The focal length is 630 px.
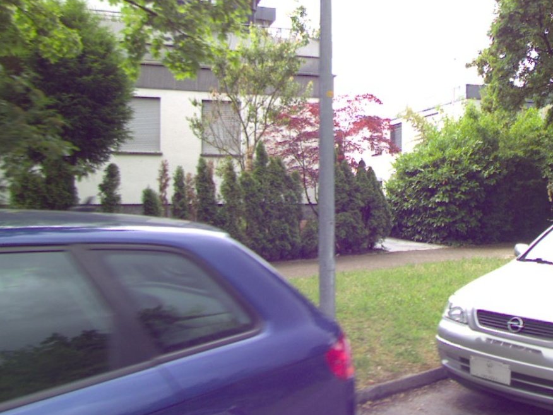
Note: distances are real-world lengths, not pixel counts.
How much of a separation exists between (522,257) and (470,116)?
11.8m

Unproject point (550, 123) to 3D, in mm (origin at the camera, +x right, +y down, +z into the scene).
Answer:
(6928, -2043, 15201)

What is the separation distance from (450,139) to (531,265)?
12.5 metres

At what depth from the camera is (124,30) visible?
7605 millimetres

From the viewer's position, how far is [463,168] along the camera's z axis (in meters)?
15.6

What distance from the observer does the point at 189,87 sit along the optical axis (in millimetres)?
17596

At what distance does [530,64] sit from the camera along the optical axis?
13359 millimetres

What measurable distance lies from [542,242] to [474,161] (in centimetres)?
1120

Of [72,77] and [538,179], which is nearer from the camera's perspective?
[72,77]

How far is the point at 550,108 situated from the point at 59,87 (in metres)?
11.4

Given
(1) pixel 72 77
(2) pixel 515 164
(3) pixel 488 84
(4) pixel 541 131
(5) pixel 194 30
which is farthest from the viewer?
(4) pixel 541 131

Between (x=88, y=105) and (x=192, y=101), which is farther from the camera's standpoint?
(x=192, y=101)

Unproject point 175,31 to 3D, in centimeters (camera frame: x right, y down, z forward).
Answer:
(-114, -193, 723)

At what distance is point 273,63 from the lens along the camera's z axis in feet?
44.2

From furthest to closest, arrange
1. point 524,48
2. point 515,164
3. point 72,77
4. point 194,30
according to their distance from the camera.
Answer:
point 515,164
point 524,48
point 72,77
point 194,30

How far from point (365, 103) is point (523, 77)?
156 inches

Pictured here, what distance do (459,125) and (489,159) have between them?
257cm

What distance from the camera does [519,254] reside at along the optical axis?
5.13 metres

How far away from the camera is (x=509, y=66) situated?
12437 millimetres

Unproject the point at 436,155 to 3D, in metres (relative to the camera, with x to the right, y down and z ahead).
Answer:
(4.16, -1.31, 15.85)

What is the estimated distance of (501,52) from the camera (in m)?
14.4

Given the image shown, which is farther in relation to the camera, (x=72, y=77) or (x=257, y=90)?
(x=257, y=90)

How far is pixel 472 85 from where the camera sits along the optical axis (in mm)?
24045
